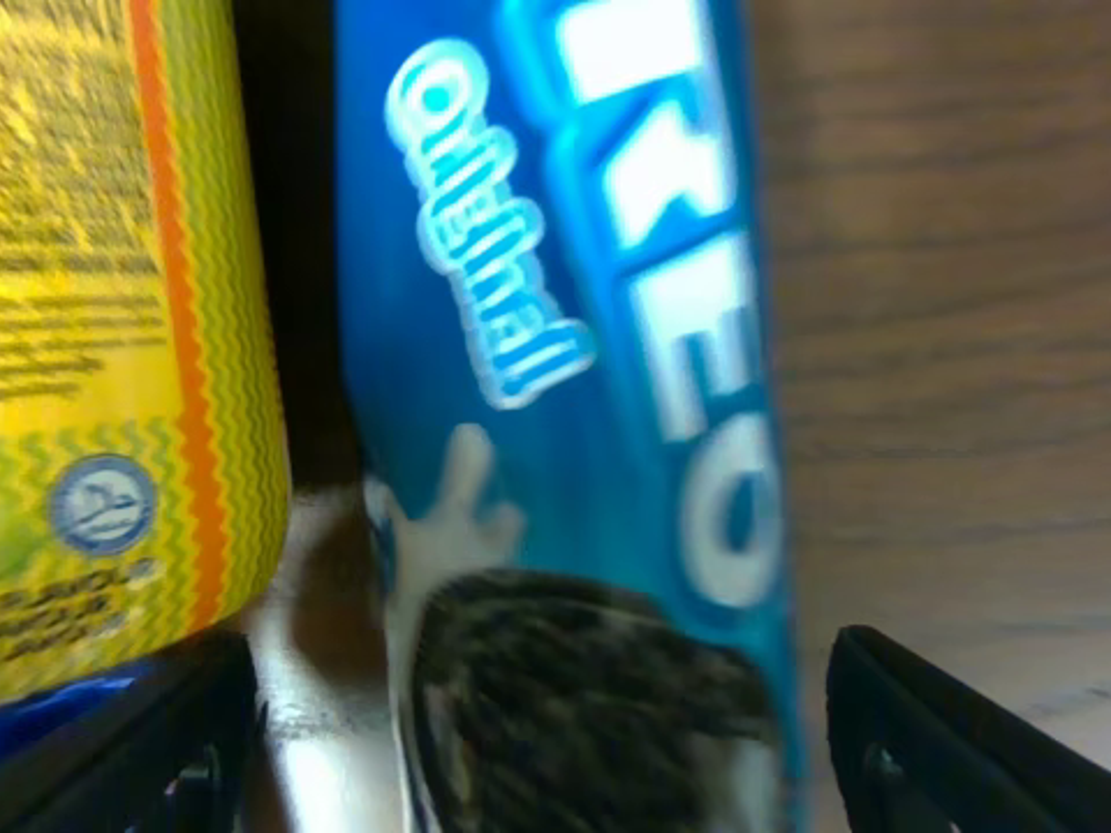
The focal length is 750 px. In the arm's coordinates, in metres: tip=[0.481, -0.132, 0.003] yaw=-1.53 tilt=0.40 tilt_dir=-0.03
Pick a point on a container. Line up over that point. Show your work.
Container: at (45, 463)
Going straight down, the gripper lands at: (528, 688)
Gap right in the picture ≈ -0.036 m
Gap up in the picture ≈ 0.031 m
Picture right, in the arm's axes = (cos(yaw), sin(yaw)) = (cos(-1.53), sin(-1.53)) = (0.041, -0.999)
Picture up, in the arm's axes = (-sin(yaw), cos(yaw)) = (0.999, 0.041)
Move = gap right × picture right + gap up × picture up = -0.036 × (0.041, -0.999) + 0.031 × (0.999, 0.041) = (0.029, 0.037) m
Target = tip + move = (0.481, -0.132) + (0.029, 0.037) = (0.510, -0.095) m
Length of the move = √(0.029² + 0.037²) = 0.047 m
Lined up before moving (within 0.02 m)? 0.047 ≥ 0.02, so no
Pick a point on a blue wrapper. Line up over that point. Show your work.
Blue wrapper: at (554, 338)
Going straight down, the gripper lands at: (528, 688)
Gap right in the picture ≈ 0.002 m
Gap up in the picture ≈ 0.042 m
Picture right, in the arm's axes = (cos(yaw), sin(yaw)) = (cos(-1.53), sin(-1.53)) = (0.041, -0.999)
Picture up, in the arm's axes = (-sin(yaw), cos(yaw)) = (0.999, 0.041)
Move = gap right × picture right + gap up × picture up = 0.002 × (0.041, -0.999) + 0.042 × (0.999, 0.041) = (0.042, 0.000) m
Target = tip + move = (0.481, -0.132) + (0.042, 0.000) = (0.523, -0.132) m
Length of the move = √(0.042² + 0.000²) = 0.042 m
Lined up before moving (within 0.02 m)? 0.042 ≥ 0.02, so no
